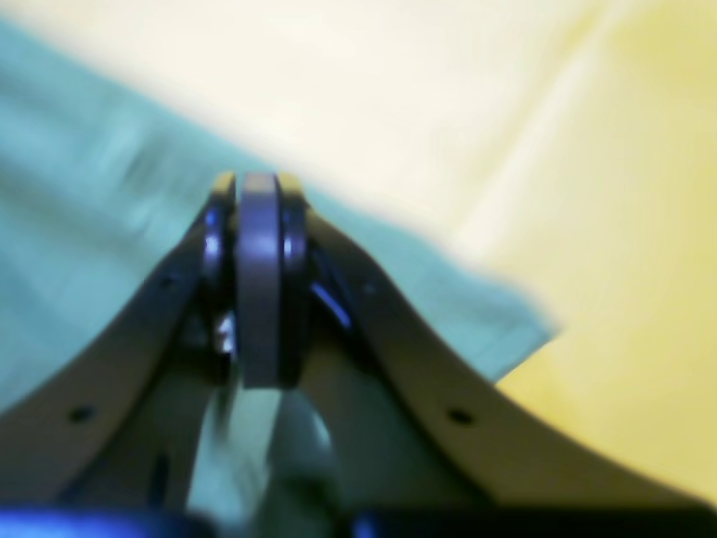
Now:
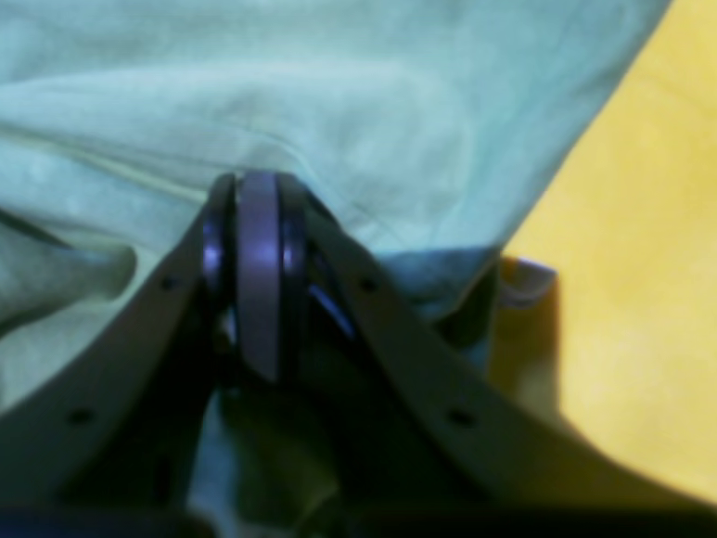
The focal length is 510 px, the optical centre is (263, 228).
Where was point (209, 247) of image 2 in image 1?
on the gripper
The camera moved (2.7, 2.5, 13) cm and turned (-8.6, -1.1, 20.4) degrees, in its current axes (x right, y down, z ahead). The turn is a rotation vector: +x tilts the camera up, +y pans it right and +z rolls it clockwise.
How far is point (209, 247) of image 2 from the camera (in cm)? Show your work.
Same point in image 1: it moves with the camera, so can't triangulate
Estimated depth: about 9.2 cm
